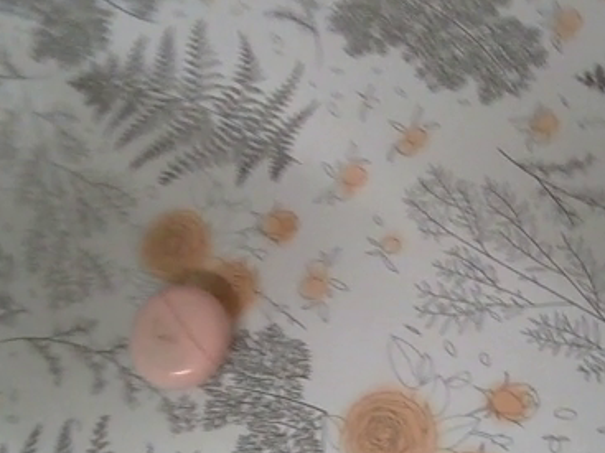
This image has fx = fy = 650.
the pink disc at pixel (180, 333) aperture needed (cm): 4.9
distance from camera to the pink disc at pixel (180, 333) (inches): 11.6
